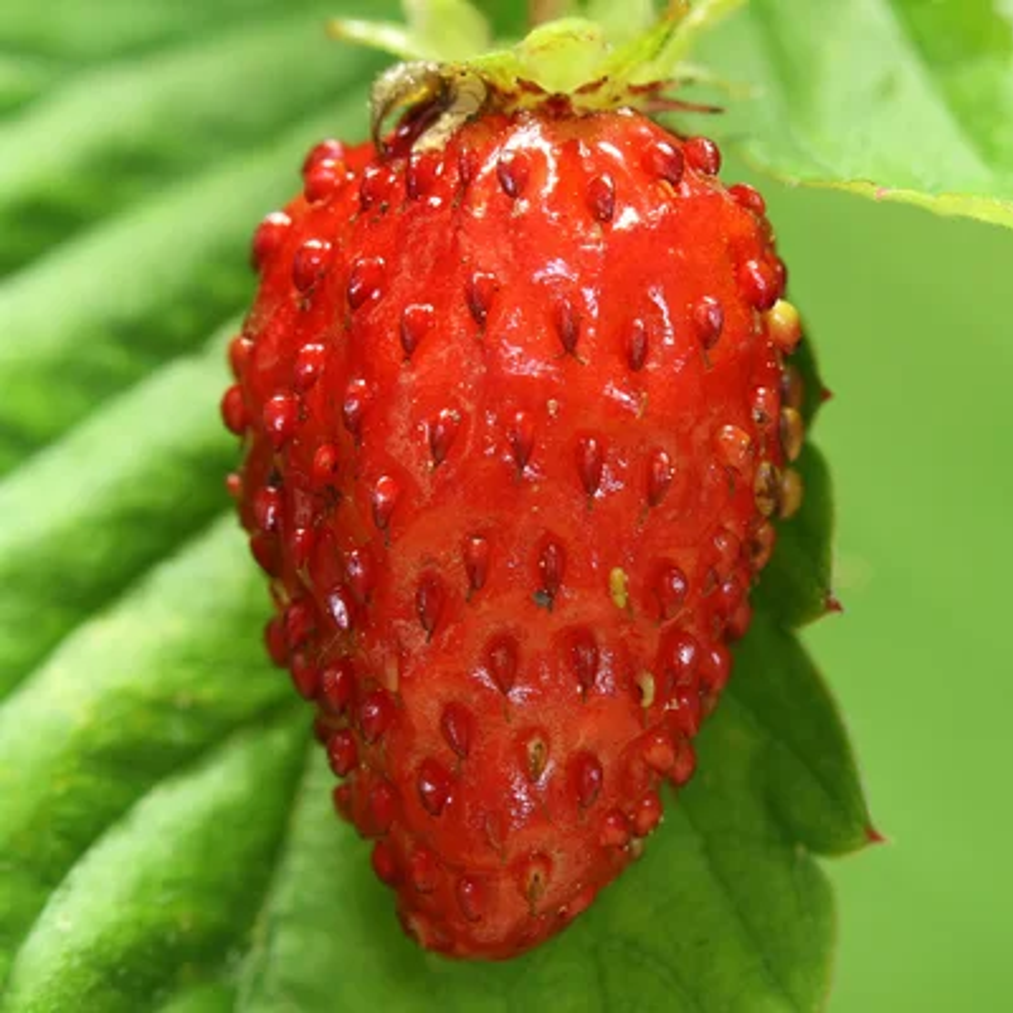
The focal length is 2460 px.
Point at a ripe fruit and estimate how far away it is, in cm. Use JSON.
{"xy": [512, 490], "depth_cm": 5.1}
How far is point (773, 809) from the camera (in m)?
0.06
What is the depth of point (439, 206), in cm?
5.3
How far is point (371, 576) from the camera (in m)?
0.05
